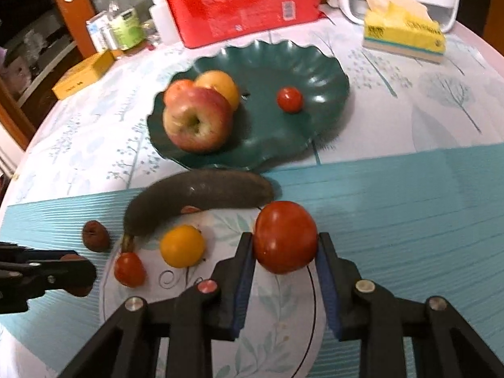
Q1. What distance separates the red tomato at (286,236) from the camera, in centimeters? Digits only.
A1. 10.8

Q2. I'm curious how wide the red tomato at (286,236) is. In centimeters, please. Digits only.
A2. 3.1

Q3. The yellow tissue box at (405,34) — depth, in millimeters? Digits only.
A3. 299

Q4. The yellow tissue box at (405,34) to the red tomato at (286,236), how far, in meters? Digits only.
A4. 0.358

